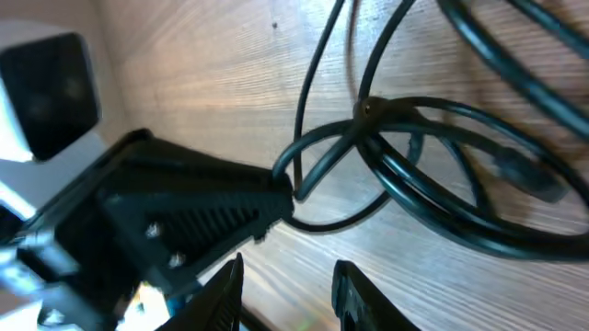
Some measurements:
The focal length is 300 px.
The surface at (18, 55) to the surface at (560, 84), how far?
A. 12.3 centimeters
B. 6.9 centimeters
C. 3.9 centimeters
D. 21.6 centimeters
D.
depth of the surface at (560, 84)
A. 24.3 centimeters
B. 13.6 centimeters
B.
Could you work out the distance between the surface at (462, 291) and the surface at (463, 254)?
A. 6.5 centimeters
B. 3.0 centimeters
B.
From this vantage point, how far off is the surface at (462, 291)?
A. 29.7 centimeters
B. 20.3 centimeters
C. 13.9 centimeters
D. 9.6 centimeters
B.
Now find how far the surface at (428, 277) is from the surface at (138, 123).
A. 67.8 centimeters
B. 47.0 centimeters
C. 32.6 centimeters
A.
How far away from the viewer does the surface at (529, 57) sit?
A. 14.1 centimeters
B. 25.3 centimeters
A.
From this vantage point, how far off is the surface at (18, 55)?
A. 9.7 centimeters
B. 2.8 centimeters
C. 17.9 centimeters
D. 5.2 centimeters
A.
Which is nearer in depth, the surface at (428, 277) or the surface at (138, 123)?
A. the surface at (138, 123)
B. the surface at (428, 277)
B.
